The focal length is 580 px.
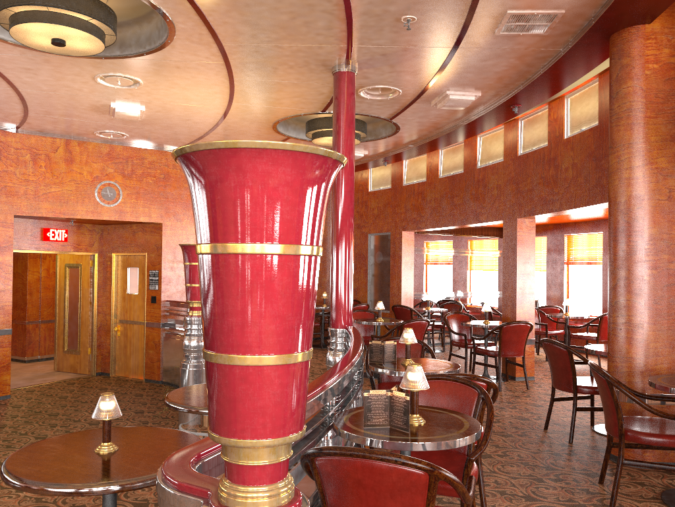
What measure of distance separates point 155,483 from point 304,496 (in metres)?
1.18

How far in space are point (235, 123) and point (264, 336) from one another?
6604mm

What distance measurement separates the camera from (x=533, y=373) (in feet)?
24.4

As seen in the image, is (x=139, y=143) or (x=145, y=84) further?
(x=139, y=143)

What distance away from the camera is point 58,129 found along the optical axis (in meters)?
7.83

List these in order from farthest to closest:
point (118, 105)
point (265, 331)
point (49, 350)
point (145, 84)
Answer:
point (49, 350) > point (118, 105) > point (145, 84) > point (265, 331)

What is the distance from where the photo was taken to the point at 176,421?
6.75m

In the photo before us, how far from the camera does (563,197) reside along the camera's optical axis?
6438 mm

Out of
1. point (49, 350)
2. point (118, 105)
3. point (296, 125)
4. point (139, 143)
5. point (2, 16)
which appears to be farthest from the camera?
point (49, 350)

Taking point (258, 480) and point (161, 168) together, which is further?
point (161, 168)

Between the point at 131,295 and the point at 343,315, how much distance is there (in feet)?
17.5

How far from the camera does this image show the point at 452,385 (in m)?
3.11

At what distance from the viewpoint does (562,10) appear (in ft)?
13.4

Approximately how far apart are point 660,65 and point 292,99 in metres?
3.54

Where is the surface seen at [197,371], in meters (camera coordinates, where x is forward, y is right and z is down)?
(6.12, -1.47, 1.15)

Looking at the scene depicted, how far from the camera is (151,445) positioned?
2673 mm

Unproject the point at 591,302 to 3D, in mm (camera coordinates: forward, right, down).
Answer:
(9989, 4343, 689)

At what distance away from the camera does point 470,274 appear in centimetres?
1120

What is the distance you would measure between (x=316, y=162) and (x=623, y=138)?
3.78m

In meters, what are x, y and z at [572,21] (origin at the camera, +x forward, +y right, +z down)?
(4.26, 1.71, -1.75)

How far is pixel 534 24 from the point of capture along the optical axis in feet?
14.1

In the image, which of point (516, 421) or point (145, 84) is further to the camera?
point (145, 84)

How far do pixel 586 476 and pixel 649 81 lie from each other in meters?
2.79
